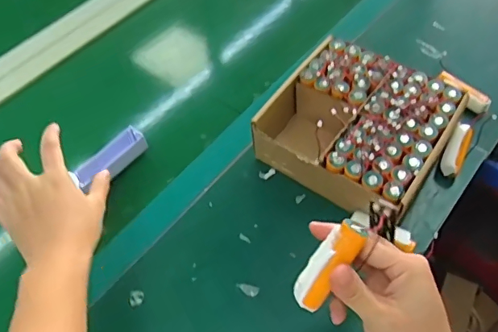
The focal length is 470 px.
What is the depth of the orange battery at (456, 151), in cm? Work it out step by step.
Opposite edges: (468, 124), (444, 176)
Physical span ≈ 7.0 cm
Span in pixels = sqrt((468 - 444)^2 + (176 - 124)^2) = 57 px
Distance = focal length * physical span / span in pixels = 470 * 7.0 / 57 = 57.7 cm
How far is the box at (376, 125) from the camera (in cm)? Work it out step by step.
Opposite edges: (289, 77), (436, 164)
Physical span ≈ 20.8 cm
Span in pixels = sqrt((436 - 289)^2 + (164 - 77)^2) = 171 px
Distance = focal length * physical span / span in pixels = 470 * 20.8 / 171 = 57.2 cm
